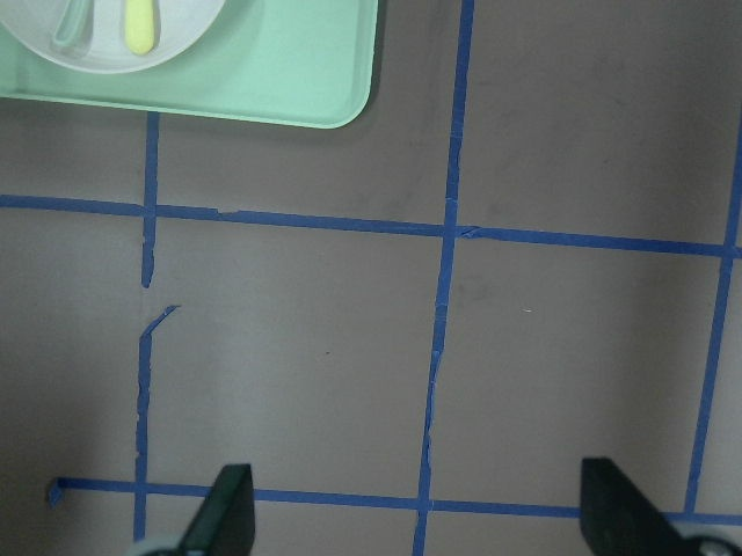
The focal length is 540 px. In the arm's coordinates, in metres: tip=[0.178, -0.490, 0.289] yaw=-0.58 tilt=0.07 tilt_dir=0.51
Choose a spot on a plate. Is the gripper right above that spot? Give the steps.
Plate: at (99, 51)
Spot straight below the gripper: (380, 332)
Offset right in the picture ≈ -0.215 m
Offset up in the picture ≈ 0.230 m
Picture right, in the arm's axes = (cos(yaw), sin(yaw)) = (cos(-0.58), sin(-0.58)) = (0.836, -0.548)
Picture up, in the arm's axes = (-sin(yaw), cos(yaw)) = (0.548, 0.836)
Move = offset right × picture right + offset up × picture up = -0.215 × (0.836, -0.548) + 0.230 × (0.548, 0.836) = (-0.054, 0.310) m
Goal = tip + move = (0.178, -0.490) + (-0.054, 0.310) = (0.124, -0.180) m
Distance to move = √((-0.054)² + 0.310²) = 0.315 m
Lined up (within 0.02 m)? 0.315 ≥ 0.02, so no
